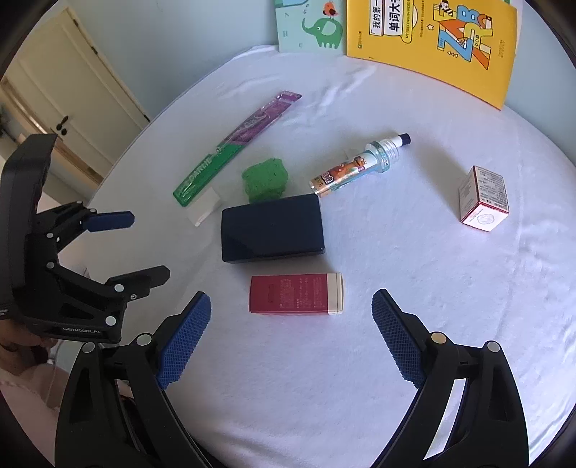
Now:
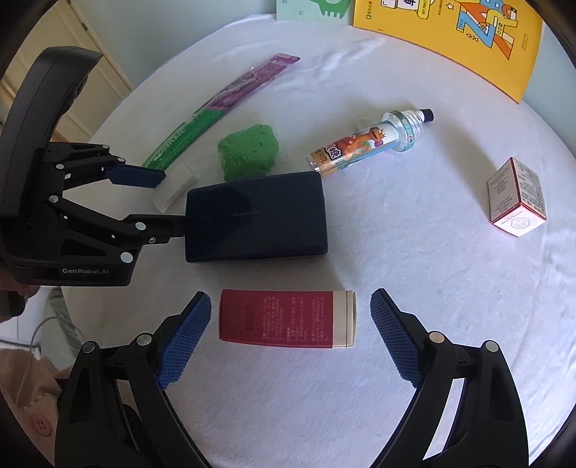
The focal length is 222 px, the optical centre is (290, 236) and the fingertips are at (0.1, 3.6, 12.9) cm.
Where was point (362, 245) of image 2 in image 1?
[350, 246]
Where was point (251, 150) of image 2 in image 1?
[267, 179]
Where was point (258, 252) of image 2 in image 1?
[275, 251]
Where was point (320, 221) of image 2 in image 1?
[318, 229]
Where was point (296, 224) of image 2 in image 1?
[301, 231]
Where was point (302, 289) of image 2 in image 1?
[306, 273]
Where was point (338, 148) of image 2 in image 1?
[331, 175]
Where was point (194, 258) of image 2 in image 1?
[229, 256]
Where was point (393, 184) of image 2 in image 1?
[375, 198]
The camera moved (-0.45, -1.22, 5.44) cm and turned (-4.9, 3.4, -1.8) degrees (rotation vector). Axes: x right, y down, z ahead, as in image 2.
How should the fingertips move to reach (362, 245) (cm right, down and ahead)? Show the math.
Same point in image 1: (350, 246)
Lens distortion: small
Without the rotation = (350, 246) rotated by (4.9, -3.4, 1.8) degrees = (336, 229)
Parallax in x = 336 - 362 = -26 px
Pixels from centre = 336 - 290 = 46 px
Depth = (focal length · move right - pixels from centre · move ahead) / parallax = (222 · (-0.45) - 46 · 5.44) / (-26) = (-99.9 - 250.24) / (-26) = -350.14 / (-26) = 13.5 cm
Right of the camera = (x - centre x) · depth / focal length = (362 - 290) · 13.5 / 222 = 4.4 cm
Down from the camera = (y - centre y) · depth / focal length = (245 - 236) · 13.5 / 222 = 0.5 cm
Offset = (right, down, depth) - fingertips = (4.4, 0.5, 13.5) - (0.1, 3.6, 12.9) = (4.3, -3.1, 0.6) cm
Between the fingers? no
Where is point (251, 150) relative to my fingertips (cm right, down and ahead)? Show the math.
Same point in image 1: (267, 179)
Lens distortion: small
Without the rotation = (267, 179) rotated by (4.9, -3.4, 1.8) degrees = (255, 157)
Parallax in y = 157 - 150 = 7 px, too small to triangulate
Depth by eye ≈ 15.2 cm
Right of the camera ≈ -2.9 cm
Down from the camera ≈ -6.2 cm
Offset = (right, down, depth) - fingertips = (-2.9, -6.2, 15.2) - (0.1, 3.6, 12.9) = (-3.0, -9.8, 2.3) cm
Between the fingers? no
